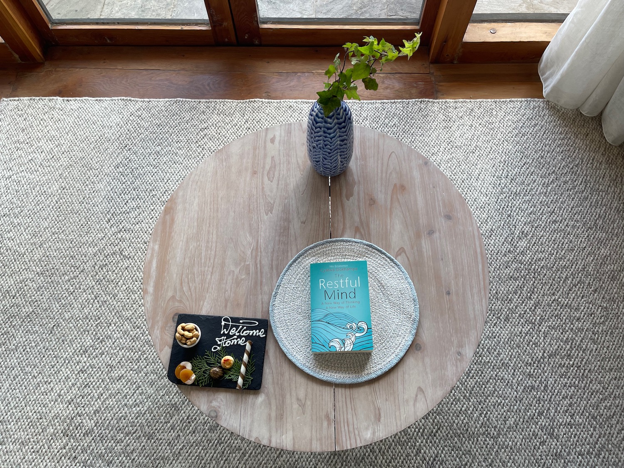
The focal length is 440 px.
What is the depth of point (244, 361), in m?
0.977
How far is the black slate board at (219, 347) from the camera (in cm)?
102.0
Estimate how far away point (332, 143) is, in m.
1.096
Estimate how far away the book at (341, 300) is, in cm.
103.8
